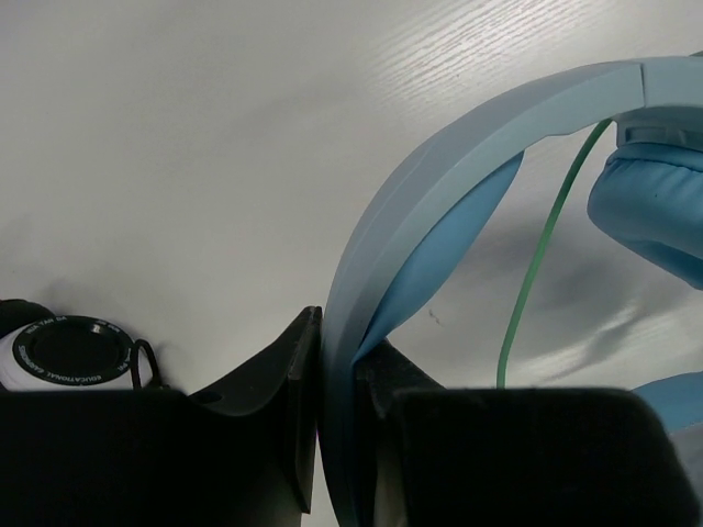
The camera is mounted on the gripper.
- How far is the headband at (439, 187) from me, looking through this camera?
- 8.7 cm
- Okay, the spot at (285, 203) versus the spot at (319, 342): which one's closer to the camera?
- the spot at (319, 342)
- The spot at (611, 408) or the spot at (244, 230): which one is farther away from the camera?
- the spot at (244, 230)
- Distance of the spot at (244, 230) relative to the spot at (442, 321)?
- 14.4 cm
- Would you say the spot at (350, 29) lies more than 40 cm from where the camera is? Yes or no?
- no
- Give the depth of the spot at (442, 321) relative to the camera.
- 27.9 cm
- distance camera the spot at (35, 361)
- 24.2 cm
